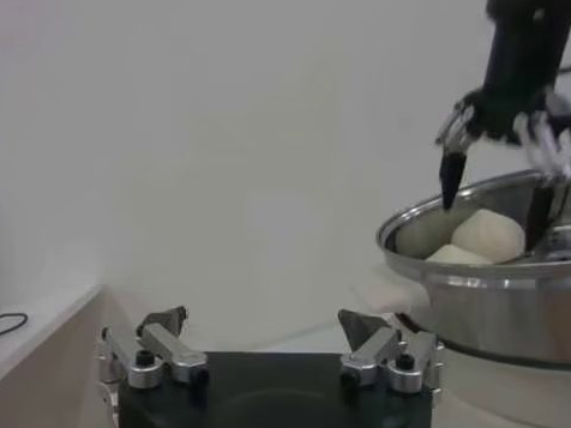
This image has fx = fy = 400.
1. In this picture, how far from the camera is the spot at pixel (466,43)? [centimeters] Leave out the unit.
66
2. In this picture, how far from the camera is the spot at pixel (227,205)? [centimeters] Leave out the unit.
69
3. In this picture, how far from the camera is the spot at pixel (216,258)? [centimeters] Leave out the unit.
71
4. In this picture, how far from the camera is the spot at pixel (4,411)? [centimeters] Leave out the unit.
74
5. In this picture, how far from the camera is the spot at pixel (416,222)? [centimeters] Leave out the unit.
48
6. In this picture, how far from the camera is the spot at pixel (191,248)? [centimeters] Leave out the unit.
70
